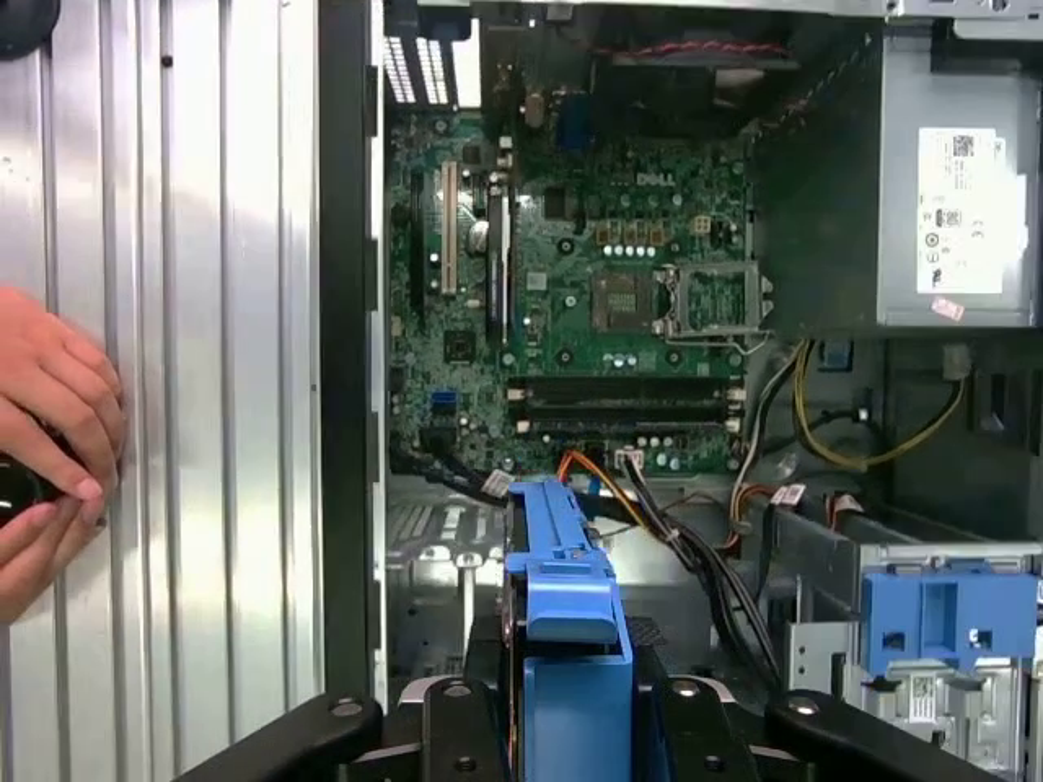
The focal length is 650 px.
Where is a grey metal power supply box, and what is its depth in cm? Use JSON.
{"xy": [900, 170], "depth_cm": 30.4}
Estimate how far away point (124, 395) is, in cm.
44.8
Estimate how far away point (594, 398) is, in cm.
43.8
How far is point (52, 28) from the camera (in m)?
0.436
